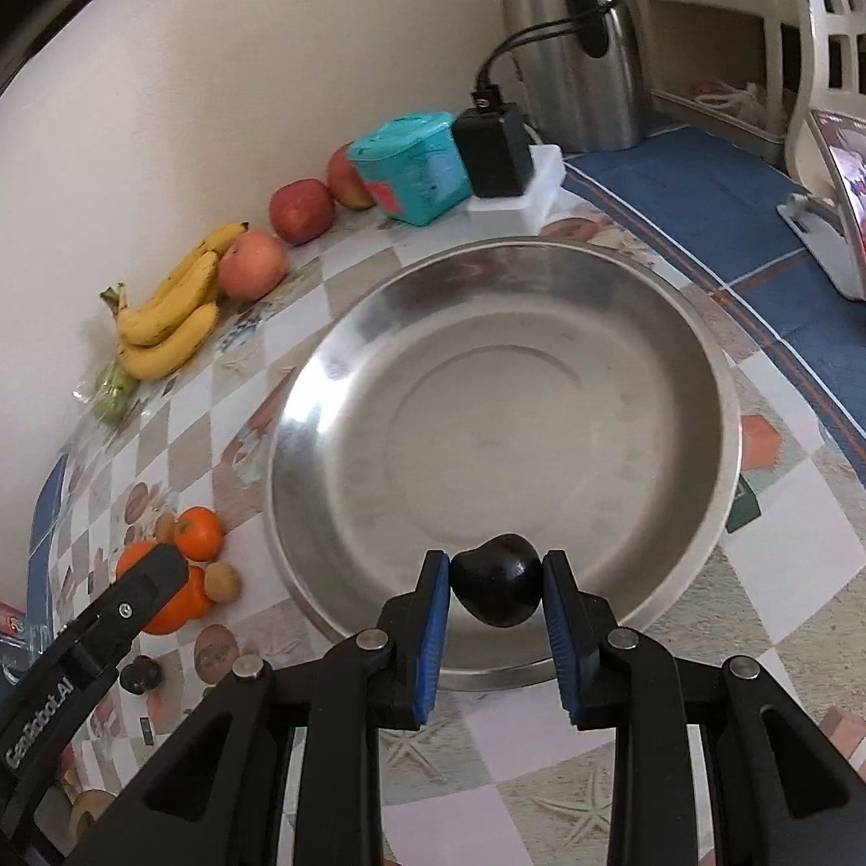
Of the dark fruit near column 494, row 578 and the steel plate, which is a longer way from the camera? Looks like the steel plate.
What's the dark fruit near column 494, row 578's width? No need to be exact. Roughly 1 inch.
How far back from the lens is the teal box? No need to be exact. It's 10 inches away.
